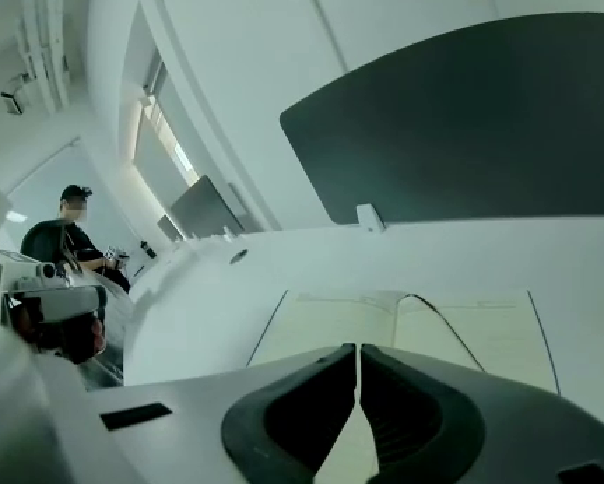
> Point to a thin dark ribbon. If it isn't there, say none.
(449,328)
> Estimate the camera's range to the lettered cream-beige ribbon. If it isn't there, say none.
none
